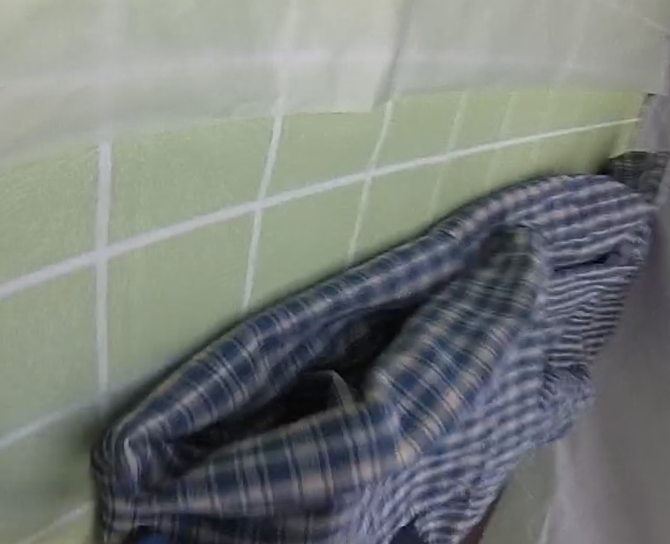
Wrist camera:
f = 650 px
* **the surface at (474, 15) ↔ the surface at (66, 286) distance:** 15 cm
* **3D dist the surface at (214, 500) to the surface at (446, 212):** 15 cm
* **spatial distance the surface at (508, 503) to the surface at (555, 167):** 44 cm
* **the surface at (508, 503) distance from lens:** 64 cm
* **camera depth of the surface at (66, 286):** 11 cm
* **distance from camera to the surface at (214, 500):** 13 cm
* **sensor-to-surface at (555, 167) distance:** 33 cm
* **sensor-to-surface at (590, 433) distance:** 58 cm
